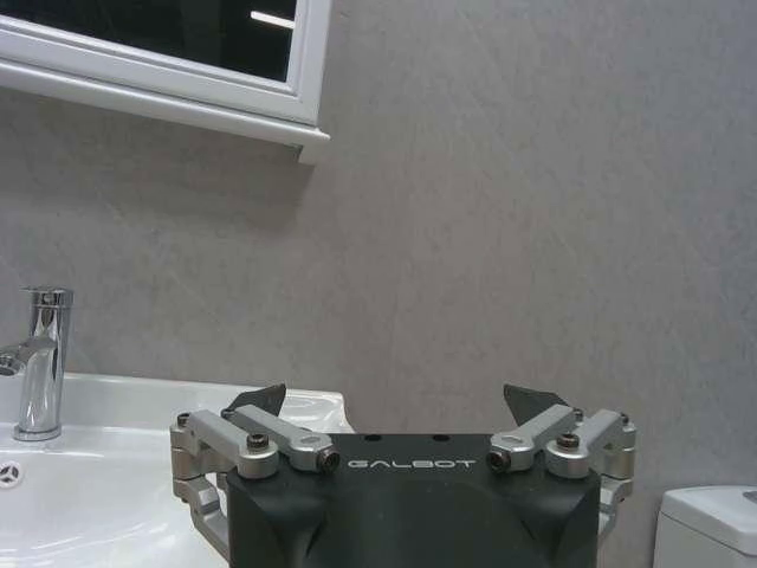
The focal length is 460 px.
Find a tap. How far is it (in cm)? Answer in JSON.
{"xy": [38, 357], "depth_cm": 56.8}
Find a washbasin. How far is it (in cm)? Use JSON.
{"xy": [88, 502], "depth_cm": 54.1}
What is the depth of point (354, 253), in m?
0.76
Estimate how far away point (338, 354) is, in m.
0.76
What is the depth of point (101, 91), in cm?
56.3
